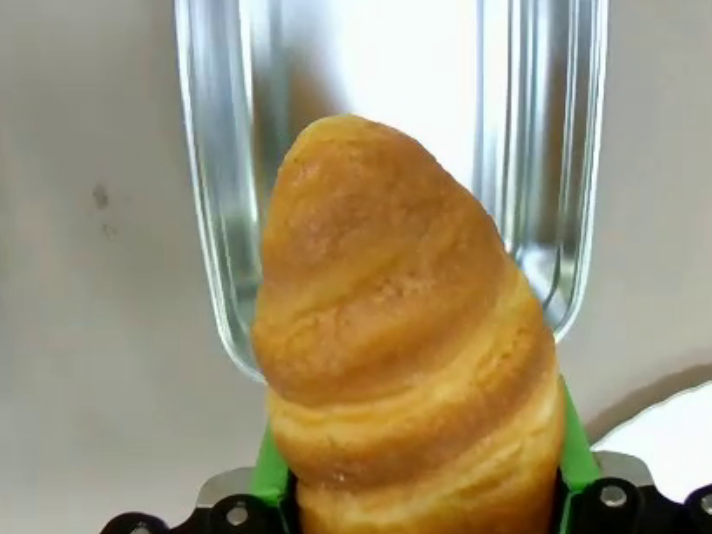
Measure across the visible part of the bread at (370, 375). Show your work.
True size ≈ 5.4 cm
Edges: (268, 397), (550, 338)
Size in pixels = √((550 - 268)² + (397 - 338)²) = 288 px
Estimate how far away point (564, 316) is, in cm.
22.5
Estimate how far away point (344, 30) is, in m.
0.22
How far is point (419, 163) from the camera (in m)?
0.11
